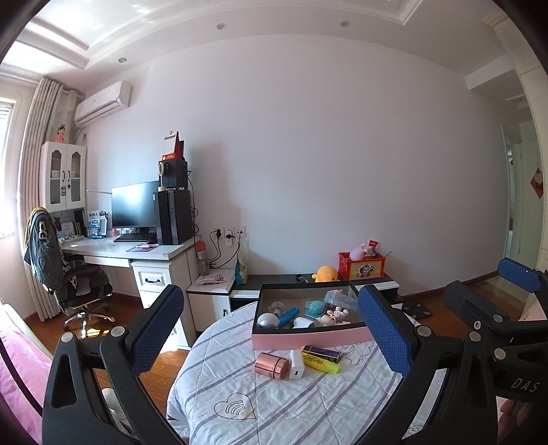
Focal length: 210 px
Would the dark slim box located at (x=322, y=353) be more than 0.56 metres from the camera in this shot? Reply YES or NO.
NO
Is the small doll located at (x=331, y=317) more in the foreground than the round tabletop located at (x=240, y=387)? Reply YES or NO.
NO
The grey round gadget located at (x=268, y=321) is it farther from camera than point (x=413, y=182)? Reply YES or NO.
NO
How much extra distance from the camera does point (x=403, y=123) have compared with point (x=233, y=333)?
Approximately 1.00 metres.
